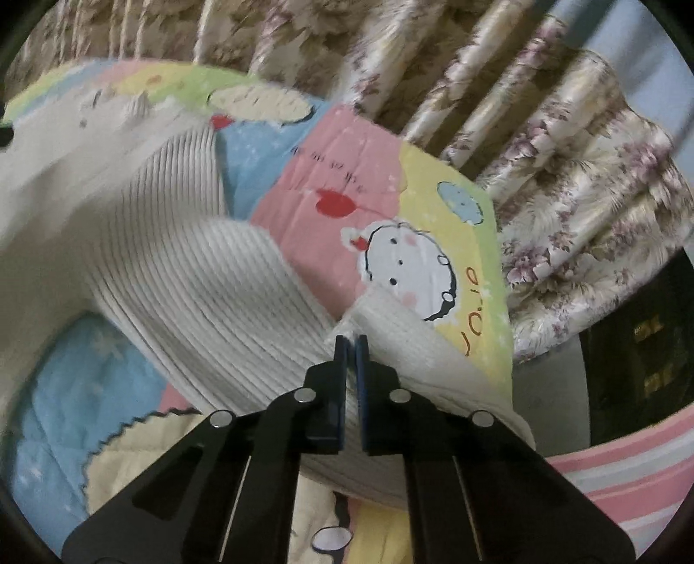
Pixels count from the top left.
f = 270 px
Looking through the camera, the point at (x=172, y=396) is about 105 millimetres away.
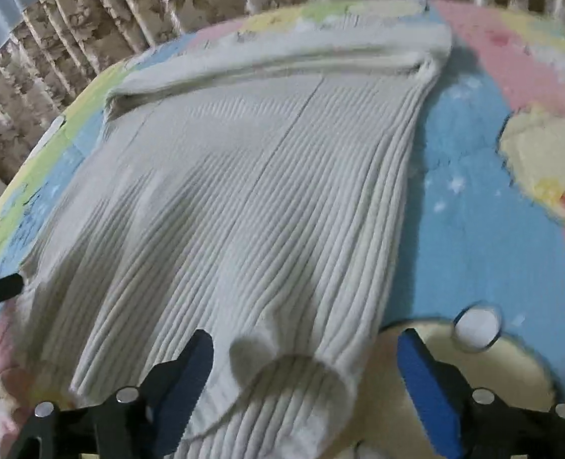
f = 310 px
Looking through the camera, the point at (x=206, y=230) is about 181 millimetres away.
